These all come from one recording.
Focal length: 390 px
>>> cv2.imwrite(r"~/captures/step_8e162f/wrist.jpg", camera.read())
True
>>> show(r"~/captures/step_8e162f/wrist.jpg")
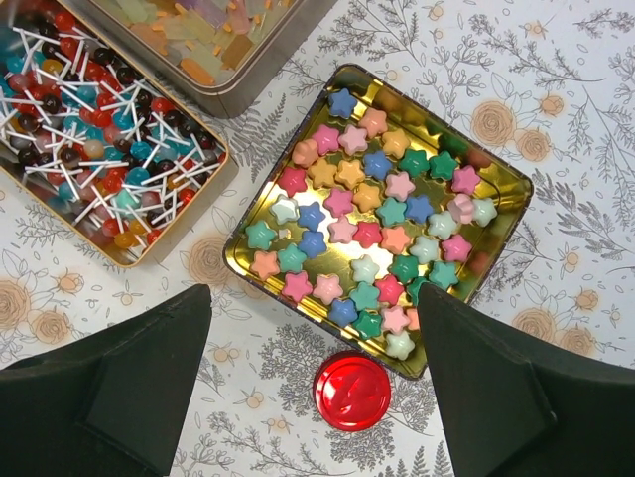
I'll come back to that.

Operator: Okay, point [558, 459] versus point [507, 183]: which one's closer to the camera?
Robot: point [558, 459]
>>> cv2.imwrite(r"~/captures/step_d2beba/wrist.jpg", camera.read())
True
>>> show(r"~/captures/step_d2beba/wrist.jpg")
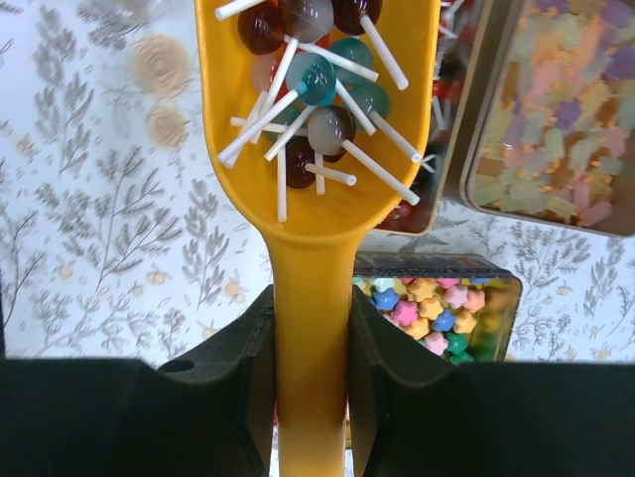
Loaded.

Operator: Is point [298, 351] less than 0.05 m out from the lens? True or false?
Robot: false
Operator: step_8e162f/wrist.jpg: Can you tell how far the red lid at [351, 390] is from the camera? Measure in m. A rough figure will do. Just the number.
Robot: 0.31
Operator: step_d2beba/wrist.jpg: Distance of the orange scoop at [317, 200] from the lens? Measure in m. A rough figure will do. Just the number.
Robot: 0.12
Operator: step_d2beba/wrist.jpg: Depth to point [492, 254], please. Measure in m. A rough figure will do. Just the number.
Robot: 0.38
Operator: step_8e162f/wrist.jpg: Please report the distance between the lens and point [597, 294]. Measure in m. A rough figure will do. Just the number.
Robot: 0.34
